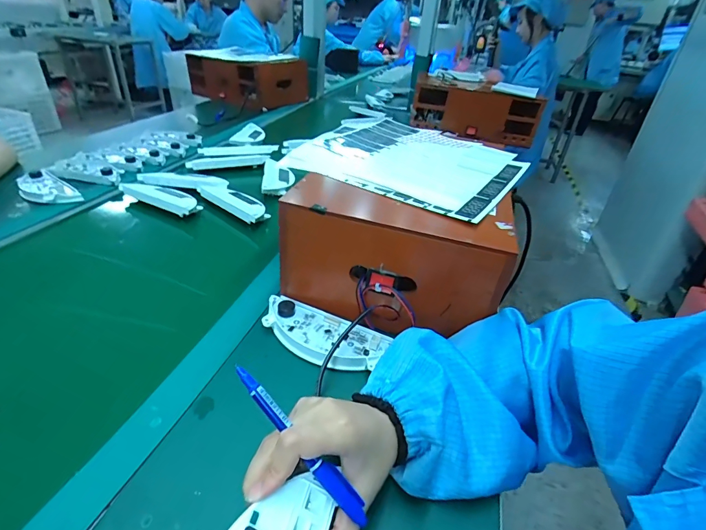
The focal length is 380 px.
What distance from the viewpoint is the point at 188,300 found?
1.701 feet

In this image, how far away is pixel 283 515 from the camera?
24.4 cm

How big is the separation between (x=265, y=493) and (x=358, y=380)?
0.189m

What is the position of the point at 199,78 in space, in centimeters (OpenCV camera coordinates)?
(-60.0, -73.0, 148.6)

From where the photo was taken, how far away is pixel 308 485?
26.3cm

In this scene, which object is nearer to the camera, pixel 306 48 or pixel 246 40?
pixel 306 48

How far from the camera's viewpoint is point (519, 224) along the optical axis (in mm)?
688

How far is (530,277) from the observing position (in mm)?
2047

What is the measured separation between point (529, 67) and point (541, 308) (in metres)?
1.341

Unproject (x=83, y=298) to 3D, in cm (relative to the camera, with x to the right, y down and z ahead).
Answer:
(-35.7, 4.4, 51.0)

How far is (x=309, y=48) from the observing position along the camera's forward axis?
1.499 meters

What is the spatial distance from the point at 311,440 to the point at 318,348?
183 millimetres

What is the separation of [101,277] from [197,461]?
0.352 meters

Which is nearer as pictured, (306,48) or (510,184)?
(510,184)

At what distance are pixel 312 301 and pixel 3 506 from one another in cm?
68.9

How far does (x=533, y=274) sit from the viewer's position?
2.056 meters

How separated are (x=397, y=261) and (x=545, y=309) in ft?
5.496

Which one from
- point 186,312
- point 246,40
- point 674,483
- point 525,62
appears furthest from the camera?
point 525,62

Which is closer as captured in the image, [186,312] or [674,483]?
[674,483]

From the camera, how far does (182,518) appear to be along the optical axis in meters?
0.299

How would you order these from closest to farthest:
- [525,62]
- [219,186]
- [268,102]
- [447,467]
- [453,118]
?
[447,467] < [219,186] < [453,118] < [268,102] < [525,62]

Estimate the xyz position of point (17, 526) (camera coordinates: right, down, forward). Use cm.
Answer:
(-60.4, 47.0, 69.7)

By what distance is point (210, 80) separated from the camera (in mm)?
1455
